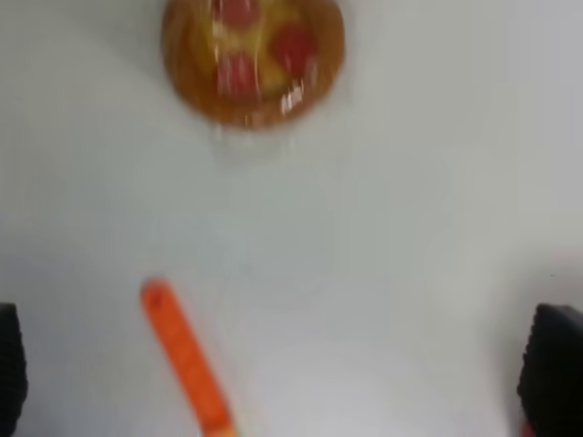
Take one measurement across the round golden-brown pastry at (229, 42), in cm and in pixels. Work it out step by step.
Actual size ≈ 7.4 cm
Edges: (162, 42), (344, 42)
Size in the image = 344 - 162 = 182 px
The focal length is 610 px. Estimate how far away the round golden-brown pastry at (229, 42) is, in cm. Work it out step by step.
Depth = focal length · actual size / size in the image = 610 · 7.4 / 182 = 24.8 cm
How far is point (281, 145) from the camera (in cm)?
27.4
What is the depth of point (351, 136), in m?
0.276
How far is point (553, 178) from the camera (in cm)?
28.5
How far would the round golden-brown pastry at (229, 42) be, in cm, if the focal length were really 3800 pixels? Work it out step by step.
Depth = focal length · actual size / size in the image = 3800 · 7.4 / 182 = 154.5 cm
